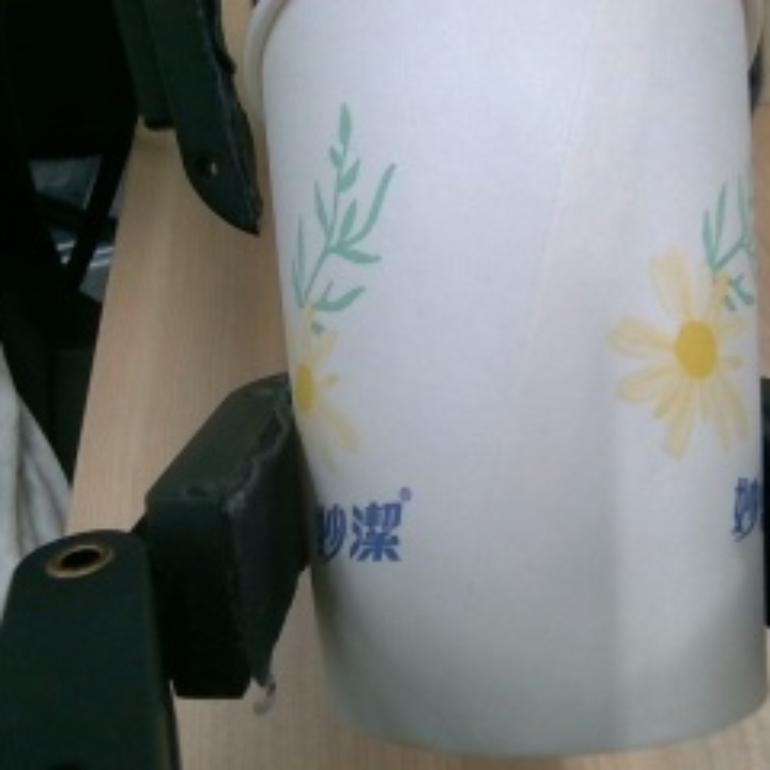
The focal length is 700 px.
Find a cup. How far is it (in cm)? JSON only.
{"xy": [508, 136], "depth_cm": 6.8}
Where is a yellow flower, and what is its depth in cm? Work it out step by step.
Pixel: (684, 383)
Edge pixels: (664, 255), (692, 426)
Size in the image = √((692 - 664)² + (426 - 255)²) = 173 px
Real size ≈ 1.8 cm
Depth = focal length · real size / size in the image = 700 · 1.8 / 173 = 7.3 cm
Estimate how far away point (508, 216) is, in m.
0.069
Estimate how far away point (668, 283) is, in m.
0.071
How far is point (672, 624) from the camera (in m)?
0.072
